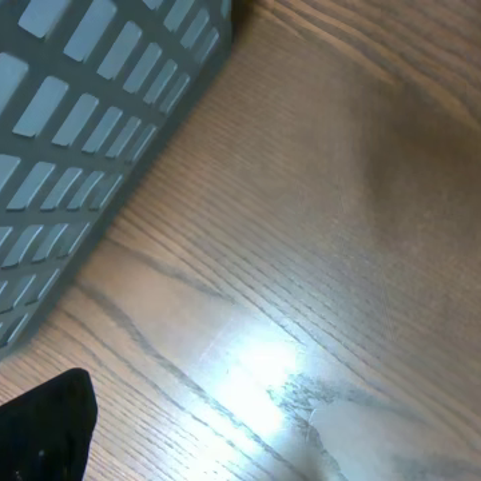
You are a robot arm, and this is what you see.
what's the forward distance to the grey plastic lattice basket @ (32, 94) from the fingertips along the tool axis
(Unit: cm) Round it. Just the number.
10
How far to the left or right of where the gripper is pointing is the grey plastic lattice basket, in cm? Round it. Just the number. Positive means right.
-10
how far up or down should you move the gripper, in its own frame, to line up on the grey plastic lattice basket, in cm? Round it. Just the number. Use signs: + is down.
-5
